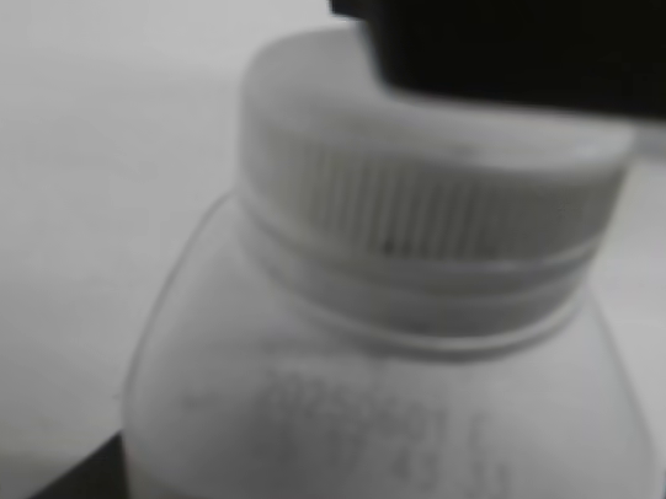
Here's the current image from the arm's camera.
[request] What's the z-distance of the spot at pixel x=99, y=231 from the camera?
[reply] approximately 24.0cm
[request] What's the z-distance of the spot at pixel x=197, y=103 from the camera?
[reply] approximately 33.5cm
[request] What's the z-distance of the spot at pixel x=223, y=32 from the camera?
[reply] approximately 42.5cm
[request] What's the z-distance of the spot at pixel x=10, y=0 from the camera?
[reply] approximately 42.3cm
[request] What's the z-distance of the spot at pixel x=79, y=420 from the camera?
[reply] approximately 17.5cm
[request] What's the z-distance of the spot at pixel x=184, y=139 from the camera?
[reply] approximately 30.2cm
